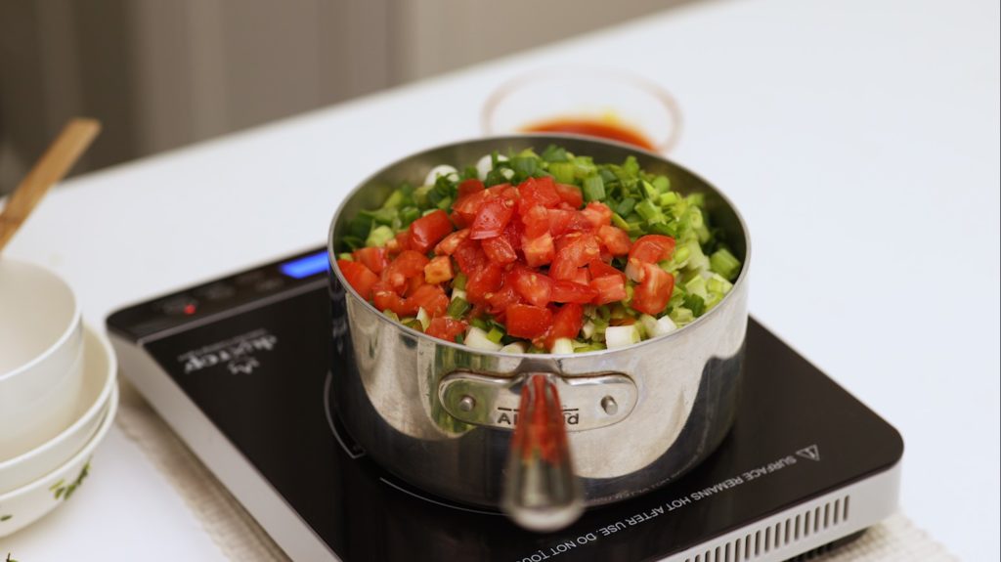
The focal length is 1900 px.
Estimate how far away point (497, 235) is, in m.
0.92
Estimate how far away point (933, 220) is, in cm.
125.7
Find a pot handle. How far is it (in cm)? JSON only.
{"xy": [541, 463], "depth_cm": 77.3}
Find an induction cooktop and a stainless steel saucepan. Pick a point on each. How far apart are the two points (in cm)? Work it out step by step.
Induction cooktop: at (360, 508), depth: about 94.0 cm
Stainless steel saucepan: at (536, 396), depth: about 85.3 cm
Offset in the image plane: about 10.5 cm
Depth offset = 94.0 - 85.3 = 8.7 cm
Total distance = sqrt(offset in the image plane^2 + depth offset^2) = sqrt(10.5^2 + 8.7^2) = 13.6 cm
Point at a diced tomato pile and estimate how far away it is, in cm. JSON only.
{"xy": [514, 261], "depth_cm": 91.8}
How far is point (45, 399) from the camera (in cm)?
94.1
